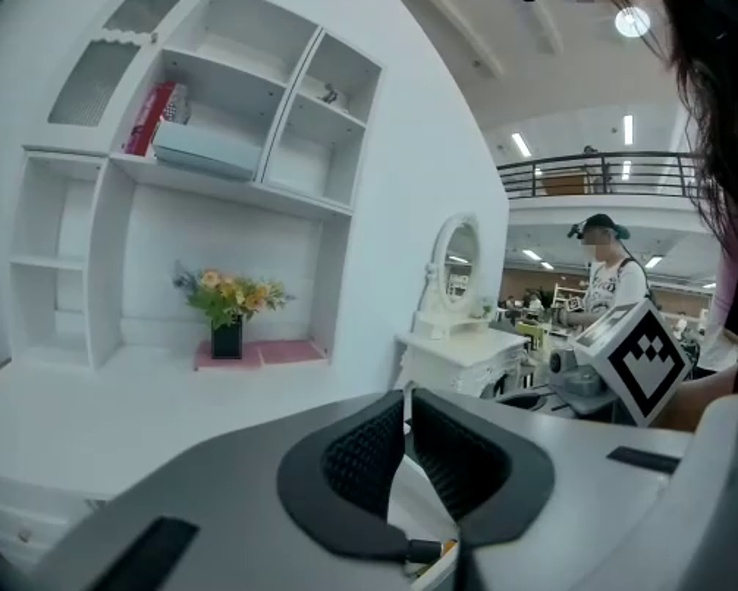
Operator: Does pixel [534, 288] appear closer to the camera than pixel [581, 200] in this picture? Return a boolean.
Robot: false
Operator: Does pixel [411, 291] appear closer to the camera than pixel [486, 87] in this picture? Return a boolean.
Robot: true
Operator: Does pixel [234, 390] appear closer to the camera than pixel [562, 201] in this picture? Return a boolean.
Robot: true
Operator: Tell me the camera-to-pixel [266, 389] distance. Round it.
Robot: 2 ft.
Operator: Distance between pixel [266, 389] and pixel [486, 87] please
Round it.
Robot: Roughly 20 ft in a straight line.
